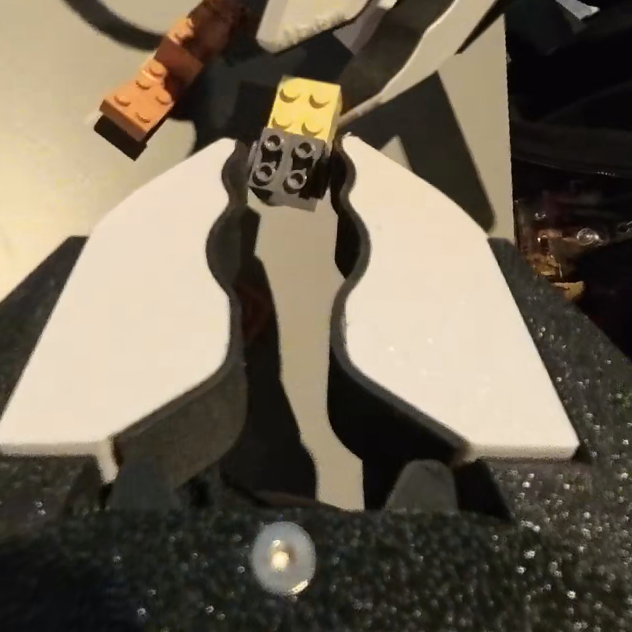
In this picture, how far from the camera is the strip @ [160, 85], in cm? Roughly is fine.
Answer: 17
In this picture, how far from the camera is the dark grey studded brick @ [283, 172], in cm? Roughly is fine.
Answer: 13
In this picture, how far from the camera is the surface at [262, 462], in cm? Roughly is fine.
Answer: 18
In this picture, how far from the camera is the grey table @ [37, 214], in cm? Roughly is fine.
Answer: 15
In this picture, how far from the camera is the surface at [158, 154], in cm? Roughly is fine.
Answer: 17
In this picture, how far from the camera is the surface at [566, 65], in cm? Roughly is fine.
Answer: 33
